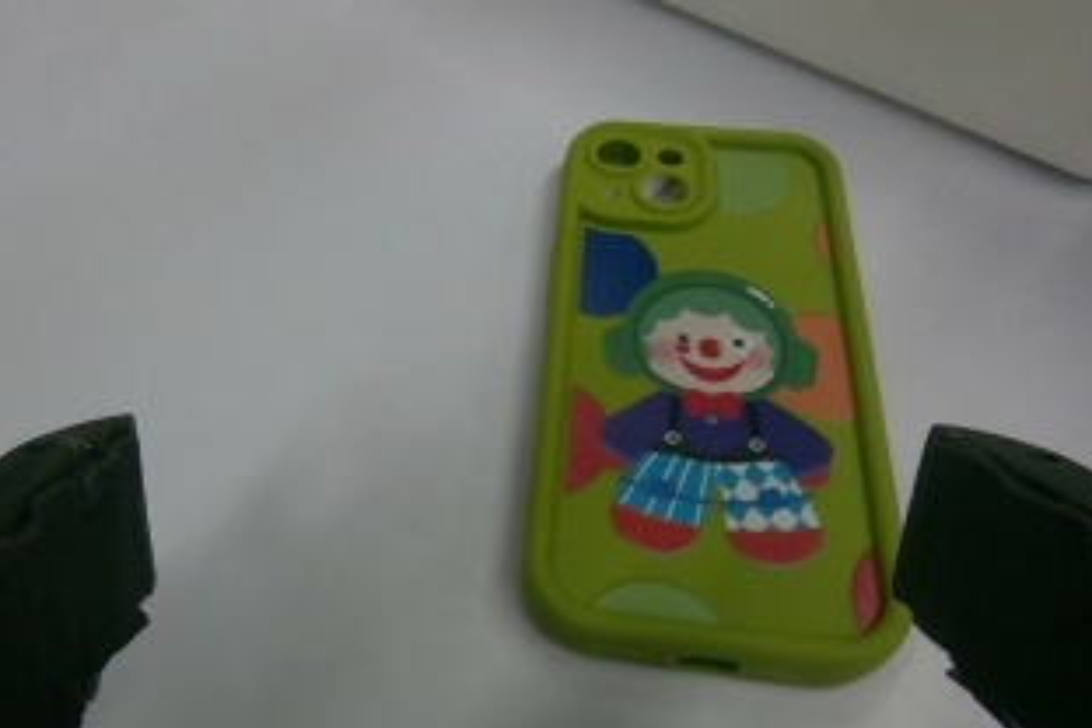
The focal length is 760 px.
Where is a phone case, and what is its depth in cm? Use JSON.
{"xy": [715, 516], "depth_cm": 15.7}
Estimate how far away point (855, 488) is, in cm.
15.9
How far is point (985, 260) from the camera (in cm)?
20.2
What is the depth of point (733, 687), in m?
0.15
